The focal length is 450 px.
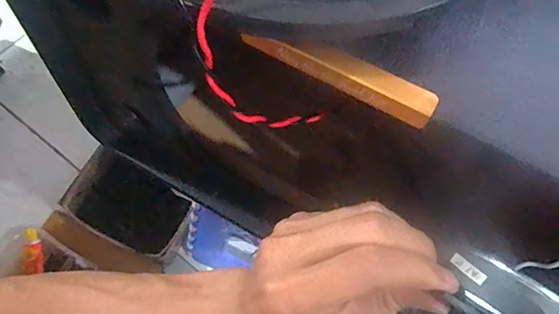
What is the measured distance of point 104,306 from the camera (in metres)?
0.290

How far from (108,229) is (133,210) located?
4.9 cm

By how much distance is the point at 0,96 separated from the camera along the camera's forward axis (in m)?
0.846

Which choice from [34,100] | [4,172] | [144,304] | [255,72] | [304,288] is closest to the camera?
[304,288]

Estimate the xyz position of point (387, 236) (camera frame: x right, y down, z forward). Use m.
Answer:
(0.048, 0.036, 0.200)

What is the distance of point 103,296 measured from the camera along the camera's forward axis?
0.969ft

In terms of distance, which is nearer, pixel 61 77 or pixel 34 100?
pixel 61 77

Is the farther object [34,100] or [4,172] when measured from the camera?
[34,100]

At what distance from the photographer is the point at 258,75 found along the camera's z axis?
0.392m

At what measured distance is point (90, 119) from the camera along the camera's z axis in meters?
0.386

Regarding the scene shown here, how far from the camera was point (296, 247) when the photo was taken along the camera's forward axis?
0.212 m

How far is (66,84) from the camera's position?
35.2 centimetres

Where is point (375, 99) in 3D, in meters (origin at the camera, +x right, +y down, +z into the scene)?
(0.037, -0.022, 0.174)

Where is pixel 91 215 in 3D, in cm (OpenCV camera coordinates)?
(-29.3, 9.1, 70.4)

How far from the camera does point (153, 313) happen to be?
0.280 m

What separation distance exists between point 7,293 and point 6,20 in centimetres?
72.8

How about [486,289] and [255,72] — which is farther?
[255,72]

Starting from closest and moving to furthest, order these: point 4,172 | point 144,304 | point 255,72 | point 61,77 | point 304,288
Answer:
point 304,288 → point 144,304 → point 61,77 → point 255,72 → point 4,172

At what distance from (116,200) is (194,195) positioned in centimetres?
34.0

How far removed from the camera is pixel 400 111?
6.75 inches

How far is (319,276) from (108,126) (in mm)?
273

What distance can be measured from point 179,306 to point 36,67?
735 millimetres

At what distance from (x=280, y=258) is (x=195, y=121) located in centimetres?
23.6
